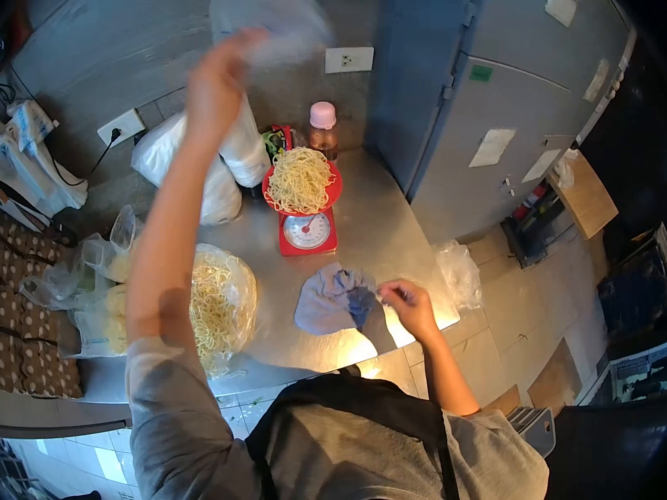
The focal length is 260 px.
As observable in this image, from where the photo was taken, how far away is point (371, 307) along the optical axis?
0.57 metres

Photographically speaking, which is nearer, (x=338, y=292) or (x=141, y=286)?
(x=141, y=286)

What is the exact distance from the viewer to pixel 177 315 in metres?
0.23

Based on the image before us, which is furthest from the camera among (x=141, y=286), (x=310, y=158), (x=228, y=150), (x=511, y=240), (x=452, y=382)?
(x=511, y=240)

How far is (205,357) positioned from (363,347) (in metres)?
0.34

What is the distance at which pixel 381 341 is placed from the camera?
0.55m

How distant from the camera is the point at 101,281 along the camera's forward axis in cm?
48.1

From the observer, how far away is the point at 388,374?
1.28 meters

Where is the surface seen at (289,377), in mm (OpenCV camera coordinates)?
(-94, 283, 513)

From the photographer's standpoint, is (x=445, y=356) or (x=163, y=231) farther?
(x=445, y=356)

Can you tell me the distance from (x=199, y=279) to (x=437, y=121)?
626 mm

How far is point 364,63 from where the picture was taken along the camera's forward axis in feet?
1.65

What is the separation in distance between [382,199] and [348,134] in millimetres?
232

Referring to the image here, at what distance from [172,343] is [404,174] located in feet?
2.21

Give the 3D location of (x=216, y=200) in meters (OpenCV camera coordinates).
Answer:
(-0.285, -0.124, 0.573)

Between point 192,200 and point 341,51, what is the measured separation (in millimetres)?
513

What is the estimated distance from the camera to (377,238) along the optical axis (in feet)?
2.14

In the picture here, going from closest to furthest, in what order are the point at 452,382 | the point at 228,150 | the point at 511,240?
the point at 452,382 → the point at 228,150 → the point at 511,240

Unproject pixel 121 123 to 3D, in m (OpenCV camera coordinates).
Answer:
(-0.488, -0.306, 0.387)

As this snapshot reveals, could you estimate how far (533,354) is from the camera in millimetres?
1168

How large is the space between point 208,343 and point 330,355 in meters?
0.26

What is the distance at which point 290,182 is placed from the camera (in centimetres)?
46.0

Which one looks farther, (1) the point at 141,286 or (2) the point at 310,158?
(2) the point at 310,158
